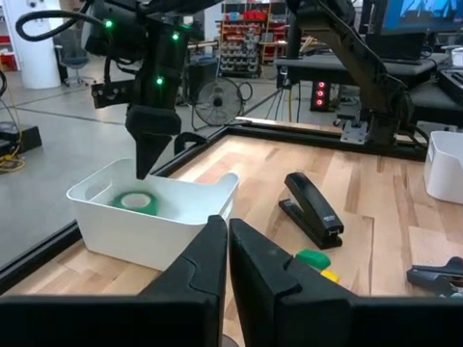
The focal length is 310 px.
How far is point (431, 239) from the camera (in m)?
0.417
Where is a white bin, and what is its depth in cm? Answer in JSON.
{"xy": [143, 239], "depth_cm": 35.4}
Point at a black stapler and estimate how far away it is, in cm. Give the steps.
Location: (306, 207)
Edges: (285, 182), (341, 243)
Apparent size = √((341 − 285)² + (243 − 182)²) = 83 px
Physical size ≈ 12.2 cm
Distance from the camera = focal length × physical size / apparent size = 310 × 12.2 / 83 = 45.6 cm
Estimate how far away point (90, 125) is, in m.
3.750
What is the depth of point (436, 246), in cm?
40.4
